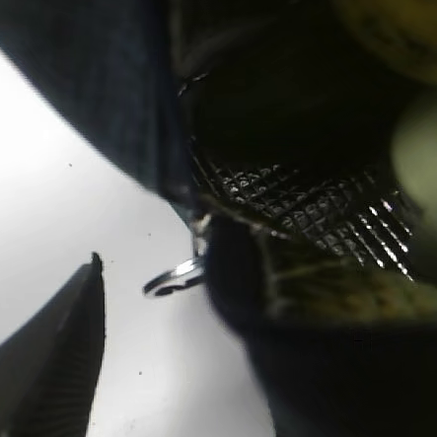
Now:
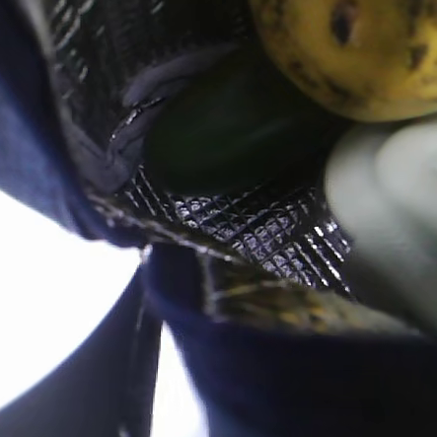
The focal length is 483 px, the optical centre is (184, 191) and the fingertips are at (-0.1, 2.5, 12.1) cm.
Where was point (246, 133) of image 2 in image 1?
[302, 104]
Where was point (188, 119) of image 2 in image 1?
[240, 91]
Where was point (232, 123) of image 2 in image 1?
[287, 94]
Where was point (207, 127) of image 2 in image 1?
[260, 99]
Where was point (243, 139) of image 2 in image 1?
[298, 110]
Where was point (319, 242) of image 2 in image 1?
[373, 222]
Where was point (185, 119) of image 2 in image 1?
[237, 91]
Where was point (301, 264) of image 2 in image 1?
[354, 245]
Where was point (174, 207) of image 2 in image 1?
[221, 183]
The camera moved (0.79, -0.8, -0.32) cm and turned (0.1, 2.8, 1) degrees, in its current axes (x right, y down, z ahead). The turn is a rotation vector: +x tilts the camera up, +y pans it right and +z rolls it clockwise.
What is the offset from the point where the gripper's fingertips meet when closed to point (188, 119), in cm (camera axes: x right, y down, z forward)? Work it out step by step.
In image 1: (240, 91)
Lens distortion: small
With the camera's turn undone = (240, 91) rotated by (-0.1, -2.8, -1) degrees = (214, 92)
Parallax in y = 92 − 119 = -27 px
Pixels from centre = 92 − 191 = -99 px
Depth = (focal length × move down − pixels from centre × move ahead) / parallax = (483 × (-0.8) − (-99) × (-0.32)) / (-27) = (-386.4 − 31.68) / (-27) = -418.08 / (-27) = 15.5 cm
Right of the camera = (x − centre x) × depth / focal length = (188 − 184) × 15.5 / 483 = 0.1 cm
Down from the camera = (y − centre y) × depth / focal length = (119 − 191) × 15.5 / 483 = -2.3 cm
From the fingertips = (right, down, depth) − fingertips = (0.1, -2.3, 15.5) − (-0.1, 2.5, 12.1) = (0.2, -4.8, 3.4) cm
Between the fingers? no
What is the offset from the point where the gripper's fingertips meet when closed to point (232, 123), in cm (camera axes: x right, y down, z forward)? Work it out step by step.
In image 1: (287, 94)
Lens distortion: small
With the camera's turn undone = (287, 94) rotated by (-0.1, -2.8, -1) degrees = (261, 94)
Parallax in x = 261 − 232 = 29 px
Pixels from centre = 261 − 184 = 77 px
Depth = (focal length × move right − pixels from centre × move ahead) / parallax = (483 × 0.79 − 77 × (-0.32)) / 29 = (381.57 − (-24.64)) / 29 = 406.21 / 29 = 14.0 cm
Right of the camera = (x − centre x) × depth / focal length = (232 − 184) × 14.0 / 483 = 1.4 cm
Down from the camera = (y − centre y) × depth / focal length = (123 − 191) × 14.0 / 483 = -2.0 cm
From the fingertips = (right, down, depth) − fingertips = (1.4, -2.0, 14.0) − (-0.1, 2.5, 12.1) = (1.5, -4.5, 1.9) cm
Between the fingers? no
